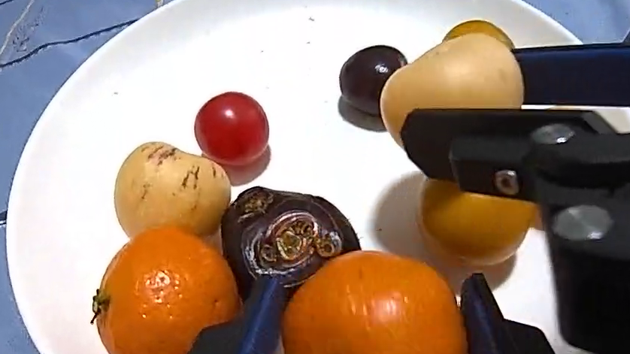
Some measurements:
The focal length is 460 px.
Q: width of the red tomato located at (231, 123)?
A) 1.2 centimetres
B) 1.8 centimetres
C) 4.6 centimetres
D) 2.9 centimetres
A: D
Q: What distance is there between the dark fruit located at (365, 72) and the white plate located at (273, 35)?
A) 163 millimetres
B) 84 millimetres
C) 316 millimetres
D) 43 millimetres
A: B
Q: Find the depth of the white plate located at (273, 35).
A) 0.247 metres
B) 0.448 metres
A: A
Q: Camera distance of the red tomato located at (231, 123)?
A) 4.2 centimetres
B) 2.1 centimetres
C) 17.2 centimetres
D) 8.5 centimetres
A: C
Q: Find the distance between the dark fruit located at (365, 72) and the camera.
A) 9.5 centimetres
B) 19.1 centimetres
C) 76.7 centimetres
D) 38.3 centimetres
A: B
